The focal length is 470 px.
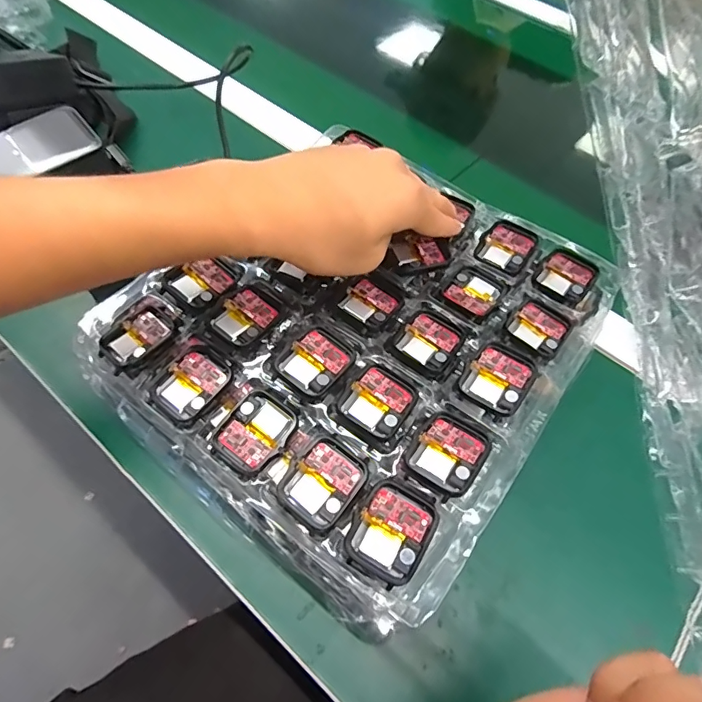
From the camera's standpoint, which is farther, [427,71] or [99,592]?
[427,71]

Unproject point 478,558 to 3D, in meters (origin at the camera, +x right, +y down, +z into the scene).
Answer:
(0.078, 0.126, 0.289)

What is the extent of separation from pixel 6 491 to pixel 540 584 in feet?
3.426

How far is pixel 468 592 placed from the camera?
276 mm

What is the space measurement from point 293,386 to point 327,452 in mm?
44

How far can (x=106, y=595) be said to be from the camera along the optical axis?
842 mm

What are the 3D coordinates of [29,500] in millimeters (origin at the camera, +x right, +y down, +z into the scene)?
(-633, 294, 935)

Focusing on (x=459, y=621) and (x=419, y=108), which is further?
(x=419, y=108)

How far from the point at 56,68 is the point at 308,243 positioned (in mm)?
342

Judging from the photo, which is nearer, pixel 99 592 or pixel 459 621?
pixel 459 621

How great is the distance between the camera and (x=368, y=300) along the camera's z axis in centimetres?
31.4

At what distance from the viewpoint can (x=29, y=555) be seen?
0.889m

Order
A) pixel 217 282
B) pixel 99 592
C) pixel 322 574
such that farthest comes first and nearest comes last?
1. pixel 99 592
2. pixel 217 282
3. pixel 322 574

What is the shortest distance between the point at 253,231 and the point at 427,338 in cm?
12.6

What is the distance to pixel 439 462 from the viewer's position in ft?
0.838

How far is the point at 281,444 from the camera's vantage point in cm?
26.3

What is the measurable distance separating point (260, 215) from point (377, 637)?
23.7 centimetres

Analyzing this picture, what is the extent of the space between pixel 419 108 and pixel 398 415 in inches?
42.37

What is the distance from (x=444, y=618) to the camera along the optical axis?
269 millimetres

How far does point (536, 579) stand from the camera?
281mm

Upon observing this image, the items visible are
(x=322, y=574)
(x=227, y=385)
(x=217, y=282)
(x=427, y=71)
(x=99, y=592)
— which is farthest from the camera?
(x=427, y=71)

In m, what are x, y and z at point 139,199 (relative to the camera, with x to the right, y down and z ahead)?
(-0.104, -0.075, 0.234)

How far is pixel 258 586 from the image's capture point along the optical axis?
0.272 metres
